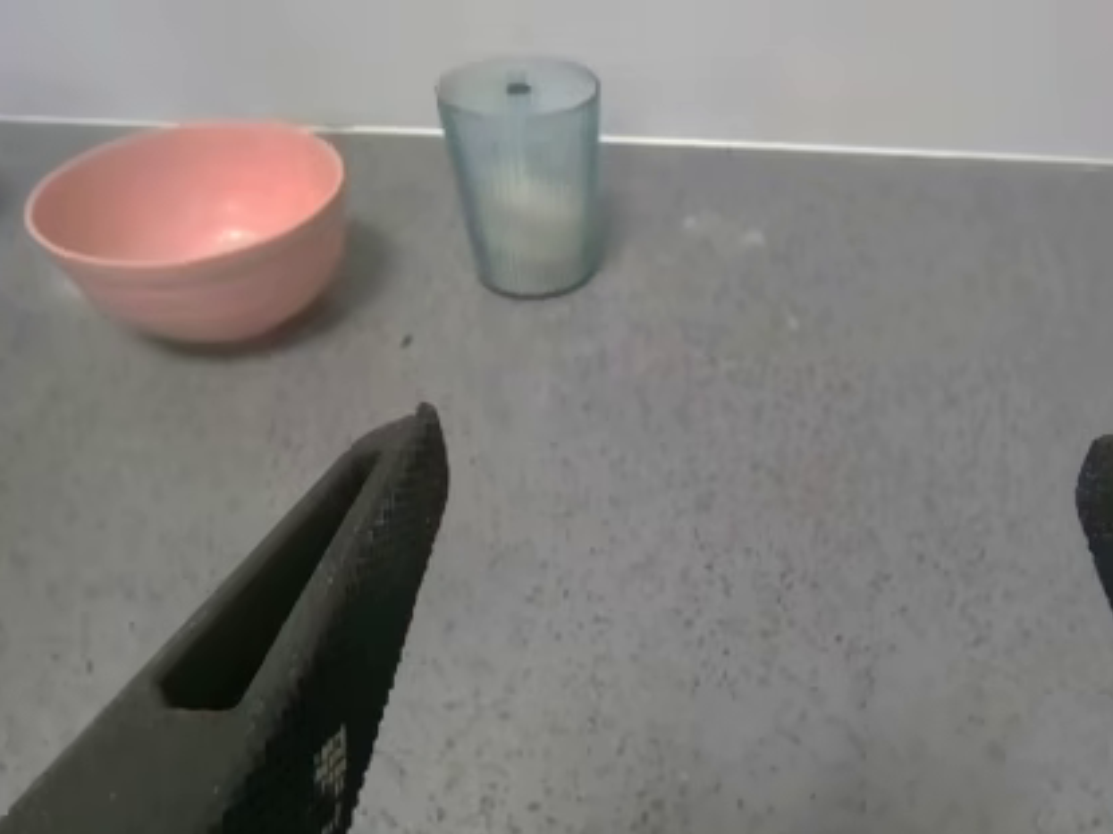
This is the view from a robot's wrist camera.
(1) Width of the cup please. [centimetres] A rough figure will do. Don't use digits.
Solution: Seven centimetres
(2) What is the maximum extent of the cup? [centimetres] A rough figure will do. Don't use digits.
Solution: Thirteen centimetres
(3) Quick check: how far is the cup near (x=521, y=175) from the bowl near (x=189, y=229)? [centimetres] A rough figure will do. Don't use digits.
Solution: Twenty centimetres
